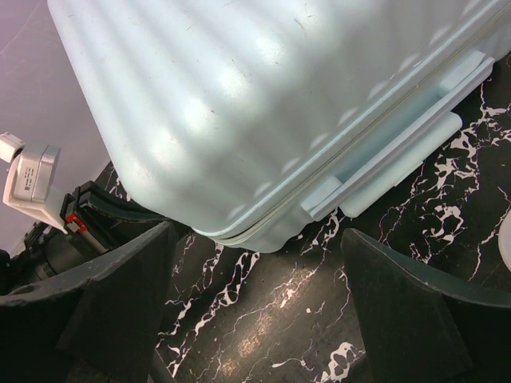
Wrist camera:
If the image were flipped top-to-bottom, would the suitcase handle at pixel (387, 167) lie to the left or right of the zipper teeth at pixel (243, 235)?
right

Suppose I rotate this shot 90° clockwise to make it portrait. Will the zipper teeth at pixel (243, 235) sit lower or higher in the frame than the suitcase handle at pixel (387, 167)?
higher

